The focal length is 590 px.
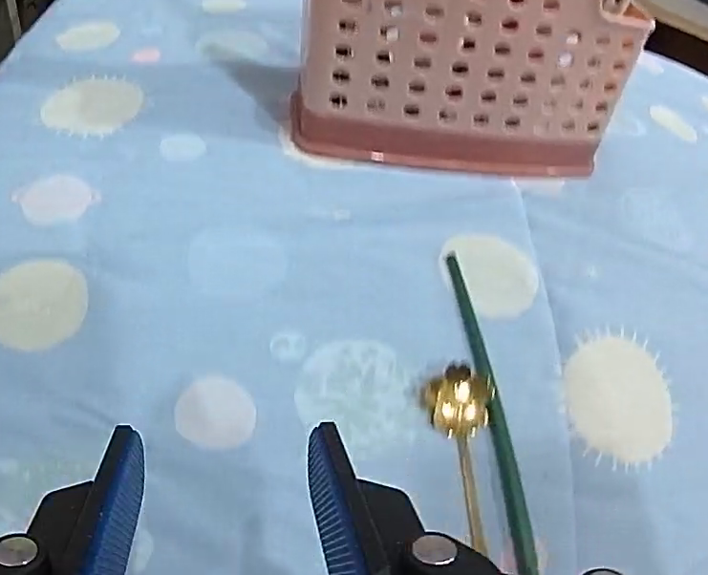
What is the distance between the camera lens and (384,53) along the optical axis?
269 mm

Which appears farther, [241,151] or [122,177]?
[241,151]

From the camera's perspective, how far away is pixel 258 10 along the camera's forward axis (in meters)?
0.405

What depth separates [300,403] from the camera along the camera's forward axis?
0.216m

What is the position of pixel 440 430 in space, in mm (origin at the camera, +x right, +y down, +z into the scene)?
(35, 54, 220)

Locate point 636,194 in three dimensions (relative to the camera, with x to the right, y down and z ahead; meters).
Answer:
(0.181, -0.056, 0.337)

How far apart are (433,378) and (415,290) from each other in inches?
1.72

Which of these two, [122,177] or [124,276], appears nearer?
[124,276]

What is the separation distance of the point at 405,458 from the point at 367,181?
0.482 ft

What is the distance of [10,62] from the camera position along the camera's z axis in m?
0.330

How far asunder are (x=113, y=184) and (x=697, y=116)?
0.473 m

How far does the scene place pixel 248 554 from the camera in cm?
17.8

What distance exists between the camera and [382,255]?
0.883 feet

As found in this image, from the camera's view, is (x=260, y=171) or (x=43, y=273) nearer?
(x=43, y=273)

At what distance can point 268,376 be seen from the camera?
0.221 meters

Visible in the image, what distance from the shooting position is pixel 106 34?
1.181 feet

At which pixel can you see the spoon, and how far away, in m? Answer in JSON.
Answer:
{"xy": [460, 401], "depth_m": 0.220}

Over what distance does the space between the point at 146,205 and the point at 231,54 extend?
15.1cm
